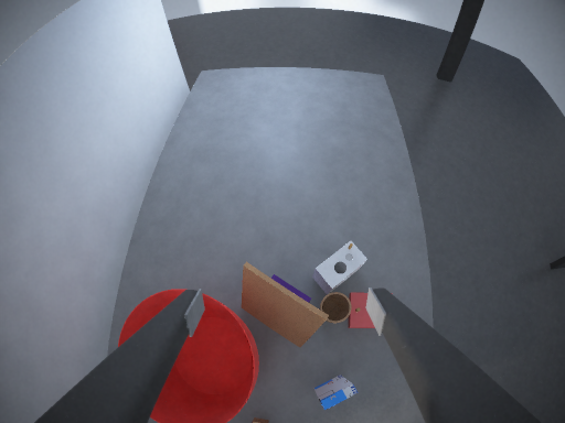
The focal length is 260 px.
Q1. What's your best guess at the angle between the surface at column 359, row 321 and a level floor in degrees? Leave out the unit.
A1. 0

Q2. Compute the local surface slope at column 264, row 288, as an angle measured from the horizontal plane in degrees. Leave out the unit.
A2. 71

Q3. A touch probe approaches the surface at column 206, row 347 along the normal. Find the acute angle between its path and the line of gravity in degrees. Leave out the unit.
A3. 0

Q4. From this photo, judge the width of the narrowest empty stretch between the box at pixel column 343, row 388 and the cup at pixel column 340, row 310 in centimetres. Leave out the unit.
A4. 11.2

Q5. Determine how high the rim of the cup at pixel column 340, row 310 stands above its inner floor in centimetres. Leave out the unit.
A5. 6.4

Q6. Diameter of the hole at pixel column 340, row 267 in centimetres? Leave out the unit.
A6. 2.5

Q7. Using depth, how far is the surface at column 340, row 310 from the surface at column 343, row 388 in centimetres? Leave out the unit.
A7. 18.4

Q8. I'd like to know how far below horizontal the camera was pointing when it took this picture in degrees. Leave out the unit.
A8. 62

